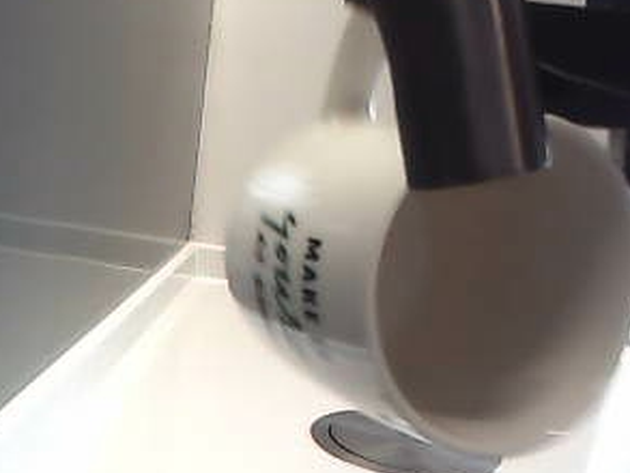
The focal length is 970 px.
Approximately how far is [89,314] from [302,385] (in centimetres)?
23.7

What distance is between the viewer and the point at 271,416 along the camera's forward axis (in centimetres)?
91.0

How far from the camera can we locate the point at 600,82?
11.28 inches

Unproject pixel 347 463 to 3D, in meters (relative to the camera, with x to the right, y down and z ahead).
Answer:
(0.027, 0.190, 0.818)

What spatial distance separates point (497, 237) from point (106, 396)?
68.6 cm

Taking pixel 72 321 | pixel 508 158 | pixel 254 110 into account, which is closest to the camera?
pixel 508 158

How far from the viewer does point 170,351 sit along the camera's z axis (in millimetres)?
1075

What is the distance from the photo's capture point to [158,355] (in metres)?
1.052

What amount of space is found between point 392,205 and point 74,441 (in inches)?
24.42

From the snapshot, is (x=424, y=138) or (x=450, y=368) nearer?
(x=424, y=138)

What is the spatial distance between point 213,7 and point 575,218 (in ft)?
3.686

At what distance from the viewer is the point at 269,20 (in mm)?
1334

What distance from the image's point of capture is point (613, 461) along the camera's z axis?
904mm

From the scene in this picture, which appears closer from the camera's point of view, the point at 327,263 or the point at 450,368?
the point at 327,263

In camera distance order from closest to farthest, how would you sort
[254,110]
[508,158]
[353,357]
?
[508,158], [353,357], [254,110]

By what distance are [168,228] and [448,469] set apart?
54.2cm

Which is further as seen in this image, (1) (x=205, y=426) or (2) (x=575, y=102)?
(1) (x=205, y=426)

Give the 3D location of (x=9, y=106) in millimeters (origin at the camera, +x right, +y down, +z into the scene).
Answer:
(-208, -89, 652)

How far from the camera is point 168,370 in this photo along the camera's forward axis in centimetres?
100.6

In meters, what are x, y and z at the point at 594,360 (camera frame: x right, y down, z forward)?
(0.076, 0.034, 0.277)

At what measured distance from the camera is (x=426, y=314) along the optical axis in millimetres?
292

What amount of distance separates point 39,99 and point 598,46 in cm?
51.3

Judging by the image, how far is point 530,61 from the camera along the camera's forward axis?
0.541ft
